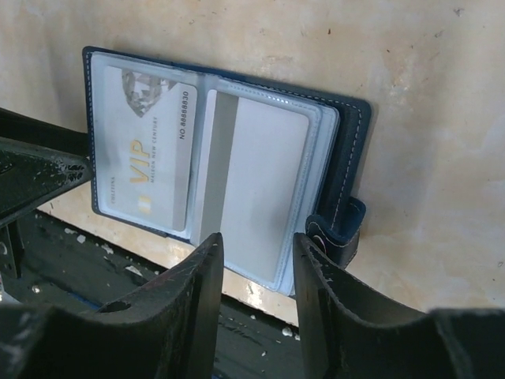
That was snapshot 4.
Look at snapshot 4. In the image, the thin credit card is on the left.
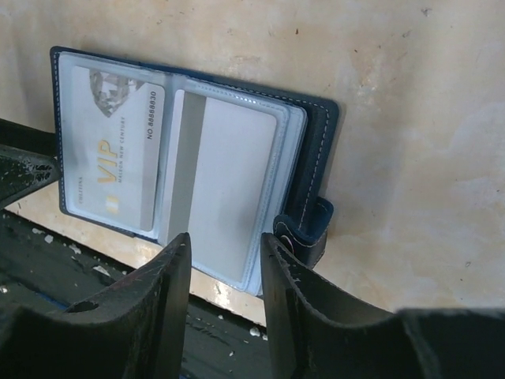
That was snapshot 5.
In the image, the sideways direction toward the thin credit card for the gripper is left.
